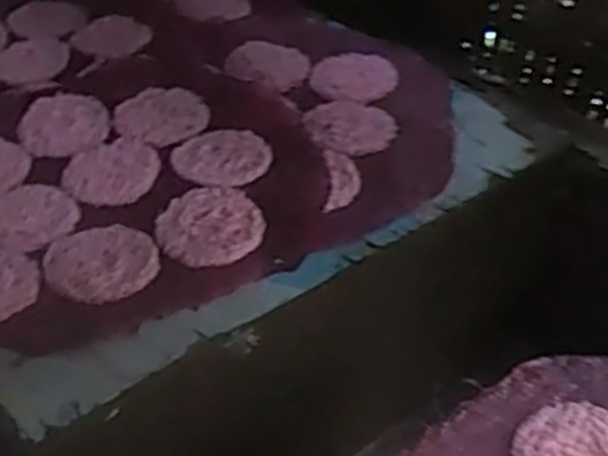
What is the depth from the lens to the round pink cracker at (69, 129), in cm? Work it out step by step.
Edges: (18, 125), (110, 125)
Real size parallel to the image plane: about 8.0 cm
Apparent size = 110 - 18 = 92 px
Focal length: about 860 px
Depth = focal length * real size / apparent size = 860 * 8.0 / 92 = 74.8 cm
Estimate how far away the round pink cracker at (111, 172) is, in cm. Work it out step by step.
Edges: (66, 190), (158, 155)
Real size parallel to the image plane: about 8.0 cm
Apparent size = sqrt((158 - 66)^2 + (190 - 155)^2) = 98 px
Depth = focal length * real size / apparent size = 860 * 8.0 / 98 = 70.2 cm
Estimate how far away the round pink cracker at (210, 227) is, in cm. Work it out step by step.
Edges: (155, 227), (266, 227)
Real size parallel to the image plane: about 8.2 cm
Apparent size = 266 - 155 = 111 px
Depth = focal length * real size / apparent size = 860 * 8.2 / 111 = 63.5 cm
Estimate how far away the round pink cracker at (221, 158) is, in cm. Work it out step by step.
Edges: (169, 158), (273, 158)
Real size parallel to the image plane: about 8.4 cm
Apparent size = 273 - 169 = 104 px
Depth = focal length * real size / apparent size = 860 * 8.4 / 104 = 69.5 cm
